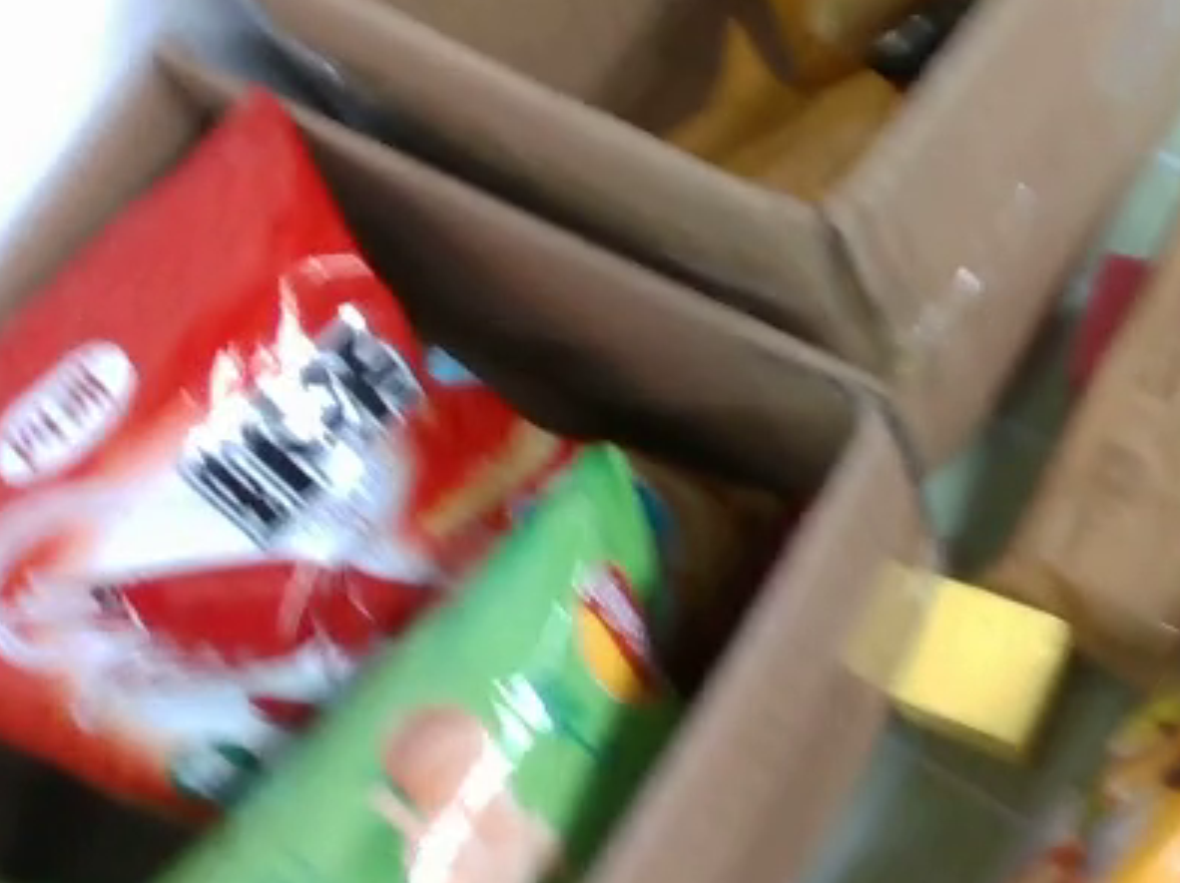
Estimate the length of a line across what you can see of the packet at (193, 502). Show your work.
Physical span ≈ 10.5 cm
Endpoints: (16, 317), (351, 667)
Span in pixels = sqrt((351 - 16)^2 + (667 - 317)^2) = 484 px
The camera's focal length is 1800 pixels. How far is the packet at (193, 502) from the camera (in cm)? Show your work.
Depth = focal length * physical span / span in pixels = 1800 * 10.5 / 484 = 39.0 cm
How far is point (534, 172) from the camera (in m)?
0.39
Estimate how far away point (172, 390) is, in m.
0.39
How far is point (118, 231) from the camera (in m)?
0.40
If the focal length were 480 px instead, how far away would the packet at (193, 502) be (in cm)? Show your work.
Depth = focal length * physical span / span in pixels = 480 * 10.5 / 484 = 10.4 cm
